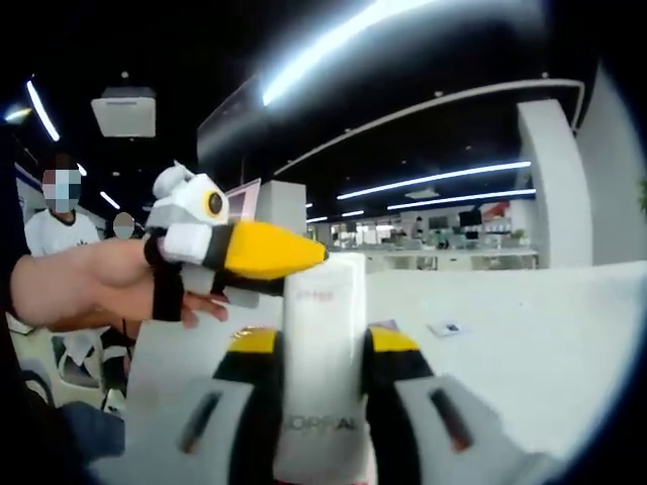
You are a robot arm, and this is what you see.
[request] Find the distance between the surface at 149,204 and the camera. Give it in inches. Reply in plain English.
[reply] Looking through the camera, the surface at 149,204 is about 184 in away.
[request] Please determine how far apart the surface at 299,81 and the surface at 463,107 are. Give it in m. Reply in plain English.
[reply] The surface at 463,107 lies at a distance from the surface at 299,81 of about 2.24 m.
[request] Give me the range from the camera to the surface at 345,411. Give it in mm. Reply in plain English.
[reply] The range from the camera to the surface at 345,411 is 75 mm.
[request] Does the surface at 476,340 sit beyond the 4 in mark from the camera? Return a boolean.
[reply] true
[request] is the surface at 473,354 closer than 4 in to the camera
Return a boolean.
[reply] false
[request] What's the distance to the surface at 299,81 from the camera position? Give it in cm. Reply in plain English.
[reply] The depth of the surface at 299,81 is 207 cm.
